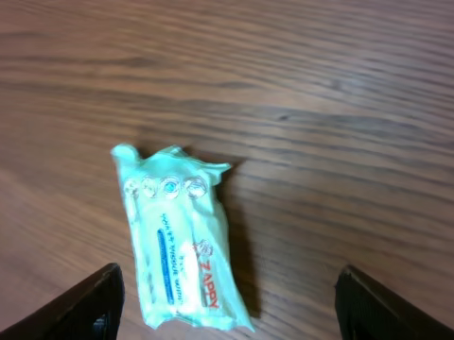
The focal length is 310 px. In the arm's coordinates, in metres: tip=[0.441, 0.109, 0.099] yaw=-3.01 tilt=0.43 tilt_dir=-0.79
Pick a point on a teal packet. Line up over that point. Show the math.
Teal packet: at (187, 289)
Spot straight below the gripper: (273, 210)
Gap right in the image: about -0.045 m
Gap up in the image: about -0.044 m
Image right, in the arm's axes = (cos(yaw), sin(yaw)) = (cos(-3.01), sin(-3.01)) = (-0.991, -0.131)
Image up, in the arm's axes = (-sin(yaw), cos(yaw)) = (0.131, -0.991)
Move = gap right * image right + gap up * image up = -0.045 * (-0.991, -0.131) + (-0.044) * (0.131, -0.991) = (0.039, 0.049) m
New position = tip + move = (0.441, 0.109) + (0.039, 0.049) = (0.480, 0.158) m
Distance to move = sqrt(0.039^2 + 0.049^2) = 0.063 m
Lined up already (within 0.02 m)? 0.063 >= 0.02, so no
